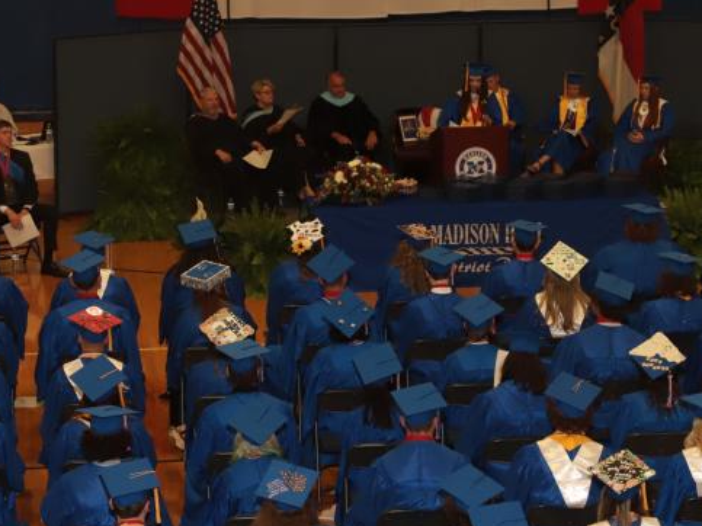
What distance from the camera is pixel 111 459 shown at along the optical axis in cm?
791

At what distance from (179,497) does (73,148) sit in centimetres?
794

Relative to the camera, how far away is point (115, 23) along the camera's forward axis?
24377mm

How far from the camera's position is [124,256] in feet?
53.5

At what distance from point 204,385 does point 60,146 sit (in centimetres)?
890

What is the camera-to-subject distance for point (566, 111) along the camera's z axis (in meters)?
16.4

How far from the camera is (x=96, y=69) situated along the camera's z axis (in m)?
17.8

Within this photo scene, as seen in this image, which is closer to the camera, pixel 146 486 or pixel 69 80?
pixel 146 486

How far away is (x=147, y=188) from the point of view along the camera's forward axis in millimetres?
17047

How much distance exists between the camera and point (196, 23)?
16857 millimetres

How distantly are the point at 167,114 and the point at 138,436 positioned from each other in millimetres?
9840

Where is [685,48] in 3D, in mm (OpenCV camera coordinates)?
(3502, -2244, 18024)

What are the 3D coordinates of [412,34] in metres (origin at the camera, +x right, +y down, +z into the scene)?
(0.64, -2.41, 18.14)

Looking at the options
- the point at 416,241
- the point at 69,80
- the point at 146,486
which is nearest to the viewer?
the point at 146,486

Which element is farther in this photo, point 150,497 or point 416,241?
point 416,241

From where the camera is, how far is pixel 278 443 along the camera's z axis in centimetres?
848

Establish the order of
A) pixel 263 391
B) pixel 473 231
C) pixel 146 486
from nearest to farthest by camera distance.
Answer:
1. pixel 146 486
2. pixel 263 391
3. pixel 473 231

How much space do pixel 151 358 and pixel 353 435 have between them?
160 inches

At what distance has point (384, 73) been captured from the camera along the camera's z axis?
59.8ft

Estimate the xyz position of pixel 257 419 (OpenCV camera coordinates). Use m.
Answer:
(-0.44, 0.74, 8.22)

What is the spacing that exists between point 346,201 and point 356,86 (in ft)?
11.8

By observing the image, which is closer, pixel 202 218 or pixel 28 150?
pixel 202 218

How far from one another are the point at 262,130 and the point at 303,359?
691 cm
